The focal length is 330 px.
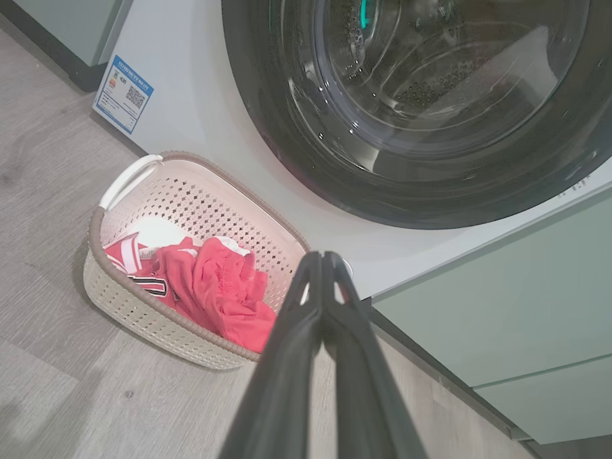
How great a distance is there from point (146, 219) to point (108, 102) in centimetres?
21.1

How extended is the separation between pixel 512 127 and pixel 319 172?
0.865 ft

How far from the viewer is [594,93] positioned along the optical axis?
341 millimetres

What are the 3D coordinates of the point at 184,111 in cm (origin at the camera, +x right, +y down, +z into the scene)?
(-19.1, -18.6, 54.0)

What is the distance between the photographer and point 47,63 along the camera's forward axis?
0.62 meters

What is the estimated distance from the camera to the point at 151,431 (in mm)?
429

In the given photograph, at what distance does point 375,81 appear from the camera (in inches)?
18.26

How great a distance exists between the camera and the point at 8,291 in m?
0.41

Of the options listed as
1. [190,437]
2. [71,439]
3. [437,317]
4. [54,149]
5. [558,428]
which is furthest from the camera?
[558,428]

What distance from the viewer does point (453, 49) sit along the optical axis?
41.1cm

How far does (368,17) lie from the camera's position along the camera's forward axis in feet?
1.40

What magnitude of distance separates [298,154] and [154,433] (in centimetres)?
42.8

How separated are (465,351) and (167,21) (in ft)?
2.84

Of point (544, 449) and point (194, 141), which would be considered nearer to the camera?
point (194, 141)

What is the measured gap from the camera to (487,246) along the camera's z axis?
1.861 feet

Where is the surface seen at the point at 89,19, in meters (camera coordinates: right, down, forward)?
(-0.319, -0.312, 0.504)

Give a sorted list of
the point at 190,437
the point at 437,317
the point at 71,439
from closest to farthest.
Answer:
1. the point at 71,439
2. the point at 190,437
3. the point at 437,317

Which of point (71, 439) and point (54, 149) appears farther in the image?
point (54, 149)

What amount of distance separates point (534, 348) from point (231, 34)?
84.1 centimetres

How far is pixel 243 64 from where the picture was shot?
433 mm

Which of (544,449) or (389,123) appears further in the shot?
(544,449)

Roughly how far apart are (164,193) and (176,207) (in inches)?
1.41

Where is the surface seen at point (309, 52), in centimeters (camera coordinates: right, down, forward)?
(0.5, -23.3, 43.9)
